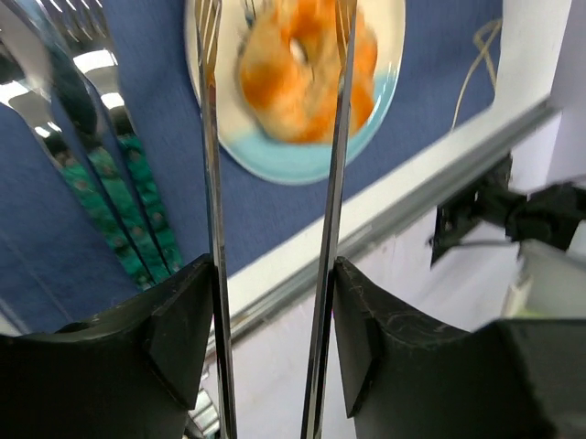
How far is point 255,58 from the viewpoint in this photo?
23.0cm

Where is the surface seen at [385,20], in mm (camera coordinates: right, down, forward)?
(86, -176, 310)

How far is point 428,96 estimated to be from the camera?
0.392 m

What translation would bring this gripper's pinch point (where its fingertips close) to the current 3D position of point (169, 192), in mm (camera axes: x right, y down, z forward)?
(-77, -38, 104)

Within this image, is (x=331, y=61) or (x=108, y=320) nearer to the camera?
(x=108, y=320)

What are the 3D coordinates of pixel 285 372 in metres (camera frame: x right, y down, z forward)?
(-0.001, 0.180, 0.431)

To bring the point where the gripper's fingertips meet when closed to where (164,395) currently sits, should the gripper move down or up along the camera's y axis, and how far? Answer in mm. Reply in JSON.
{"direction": "down", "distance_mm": 24}

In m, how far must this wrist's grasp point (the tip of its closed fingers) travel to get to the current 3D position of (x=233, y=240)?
0.161

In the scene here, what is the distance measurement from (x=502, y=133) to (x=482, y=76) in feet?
0.510

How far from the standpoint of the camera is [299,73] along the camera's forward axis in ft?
0.792

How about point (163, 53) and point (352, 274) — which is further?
point (163, 53)

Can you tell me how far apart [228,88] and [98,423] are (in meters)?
0.224

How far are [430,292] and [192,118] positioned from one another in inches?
20.48

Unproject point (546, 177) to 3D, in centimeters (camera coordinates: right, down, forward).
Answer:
(54.8, -9.5, 74.8)

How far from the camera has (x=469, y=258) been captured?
66.2 centimetres

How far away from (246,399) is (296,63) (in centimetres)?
35.2

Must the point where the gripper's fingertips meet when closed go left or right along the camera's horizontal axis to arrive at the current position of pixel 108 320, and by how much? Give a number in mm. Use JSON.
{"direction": "left", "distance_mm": 35}

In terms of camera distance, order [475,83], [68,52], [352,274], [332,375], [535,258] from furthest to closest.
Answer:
[535,258]
[332,375]
[475,83]
[68,52]
[352,274]

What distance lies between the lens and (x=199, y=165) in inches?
10.21

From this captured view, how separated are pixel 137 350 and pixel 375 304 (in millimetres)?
57

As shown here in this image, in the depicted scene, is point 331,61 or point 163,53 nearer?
point 163,53

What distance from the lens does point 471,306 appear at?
78.6 cm

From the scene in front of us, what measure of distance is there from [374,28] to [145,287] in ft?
0.931

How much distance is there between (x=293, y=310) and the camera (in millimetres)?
393

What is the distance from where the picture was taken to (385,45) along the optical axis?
1.055 ft

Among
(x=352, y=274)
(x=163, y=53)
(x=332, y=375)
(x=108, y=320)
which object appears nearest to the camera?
(x=108, y=320)

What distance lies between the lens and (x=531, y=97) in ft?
1.862
